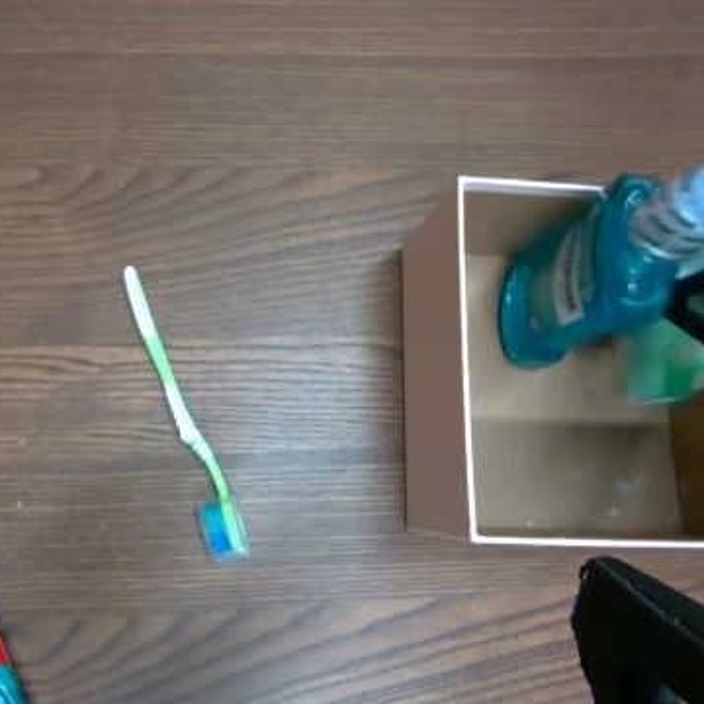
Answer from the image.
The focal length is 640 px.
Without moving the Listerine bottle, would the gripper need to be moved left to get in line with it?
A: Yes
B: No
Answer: B
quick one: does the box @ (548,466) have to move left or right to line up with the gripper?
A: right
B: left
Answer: B
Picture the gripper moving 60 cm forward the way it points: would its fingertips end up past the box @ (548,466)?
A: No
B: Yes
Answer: B
